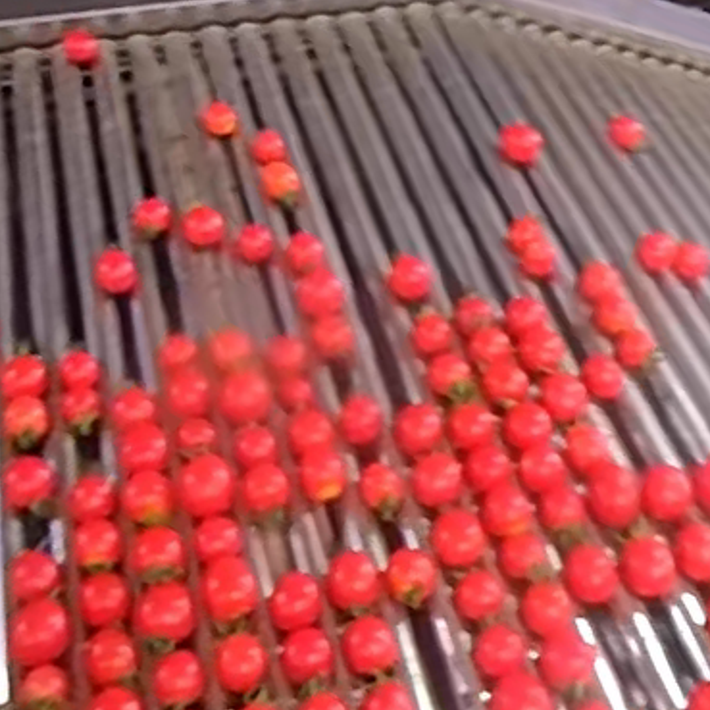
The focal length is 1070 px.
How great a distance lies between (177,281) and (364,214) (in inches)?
5.52

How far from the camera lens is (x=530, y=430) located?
2.118 feet

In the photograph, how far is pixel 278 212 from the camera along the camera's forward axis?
781 mm

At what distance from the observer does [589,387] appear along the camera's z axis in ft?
2.200

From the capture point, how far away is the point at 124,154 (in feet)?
2.674

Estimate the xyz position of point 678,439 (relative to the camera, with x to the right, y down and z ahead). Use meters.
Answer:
(0.205, 0.053, 0.673)

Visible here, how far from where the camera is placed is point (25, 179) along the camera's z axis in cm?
79.3

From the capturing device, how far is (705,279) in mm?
794

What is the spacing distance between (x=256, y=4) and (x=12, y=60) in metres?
0.222

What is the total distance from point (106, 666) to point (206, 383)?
0.584 feet

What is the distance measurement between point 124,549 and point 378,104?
0.436m

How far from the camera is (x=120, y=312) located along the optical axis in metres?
0.716

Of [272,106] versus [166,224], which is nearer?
[166,224]

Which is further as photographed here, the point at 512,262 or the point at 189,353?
the point at 512,262

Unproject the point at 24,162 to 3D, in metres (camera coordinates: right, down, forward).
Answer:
(-0.244, -0.144, 0.802)

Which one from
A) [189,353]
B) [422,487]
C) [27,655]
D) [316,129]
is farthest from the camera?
[316,129]

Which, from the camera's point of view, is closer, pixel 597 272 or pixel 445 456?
pixel 445 456

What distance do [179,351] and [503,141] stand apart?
0.305m

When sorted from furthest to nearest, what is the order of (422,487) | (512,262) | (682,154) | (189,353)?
1. (682,154)
2. (512,262)
3. (189,353)
4. (422,487)

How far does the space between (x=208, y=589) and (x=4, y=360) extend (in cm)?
20.3

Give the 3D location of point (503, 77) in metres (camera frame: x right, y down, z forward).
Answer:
(0.127, -0.239, 0.898)

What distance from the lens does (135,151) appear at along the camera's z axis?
2.698 feet

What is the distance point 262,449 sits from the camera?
0.636 m
